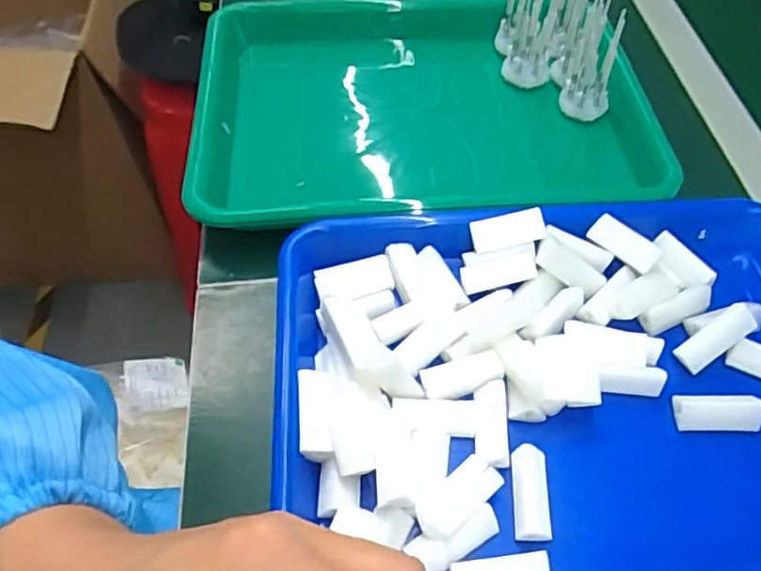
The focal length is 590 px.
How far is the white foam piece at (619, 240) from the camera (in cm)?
37.7
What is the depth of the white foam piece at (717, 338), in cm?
34.8
